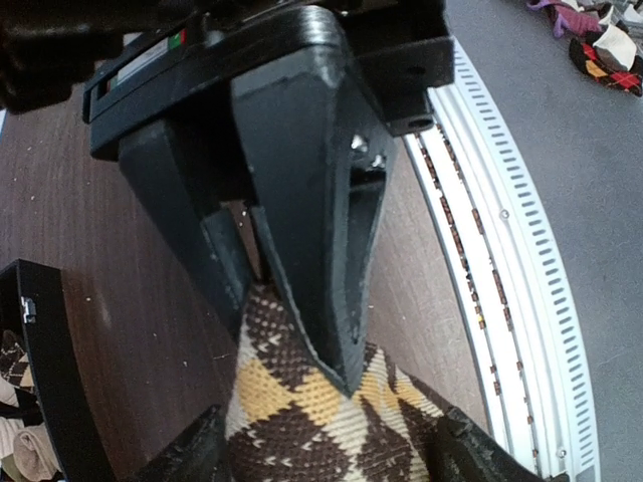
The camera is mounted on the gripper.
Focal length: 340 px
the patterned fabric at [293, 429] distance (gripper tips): 3 cm
